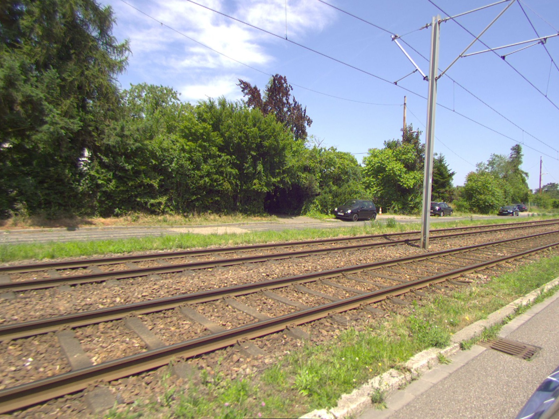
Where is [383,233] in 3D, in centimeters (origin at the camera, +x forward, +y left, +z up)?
(1562, -469, -103)

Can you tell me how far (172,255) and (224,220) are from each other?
1069cm

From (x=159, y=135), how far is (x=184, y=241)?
1202cm

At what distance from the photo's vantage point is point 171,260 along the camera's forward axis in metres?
8.21

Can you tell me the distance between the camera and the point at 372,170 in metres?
34.3

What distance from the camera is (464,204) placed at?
46.3 metres

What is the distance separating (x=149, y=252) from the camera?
28.6 feet

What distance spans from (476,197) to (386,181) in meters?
18.6

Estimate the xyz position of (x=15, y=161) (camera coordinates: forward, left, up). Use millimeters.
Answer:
(14233, 10851, 1891)

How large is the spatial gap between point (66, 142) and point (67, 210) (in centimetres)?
307

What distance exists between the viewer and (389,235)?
14576 mm

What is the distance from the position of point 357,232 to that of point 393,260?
6.17 m

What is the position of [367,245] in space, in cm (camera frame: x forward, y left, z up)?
(1106, -281, -110)

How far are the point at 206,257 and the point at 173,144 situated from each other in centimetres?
1131

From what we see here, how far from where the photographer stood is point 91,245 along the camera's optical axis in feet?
28.1

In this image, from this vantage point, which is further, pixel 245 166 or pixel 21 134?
pixel 245 166

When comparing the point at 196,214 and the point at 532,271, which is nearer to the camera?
the point at 532,271

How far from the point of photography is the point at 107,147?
1573 cm

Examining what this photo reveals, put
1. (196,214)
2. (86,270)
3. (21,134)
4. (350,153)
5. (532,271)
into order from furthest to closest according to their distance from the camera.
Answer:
(350,153)
(196,214)
(21,134)
(532,271)
(86,270)

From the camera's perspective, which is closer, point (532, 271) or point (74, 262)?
point (74, 262)

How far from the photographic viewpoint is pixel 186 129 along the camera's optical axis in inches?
722

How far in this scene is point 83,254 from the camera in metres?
8.10

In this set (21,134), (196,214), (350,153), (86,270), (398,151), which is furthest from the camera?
(398,151)
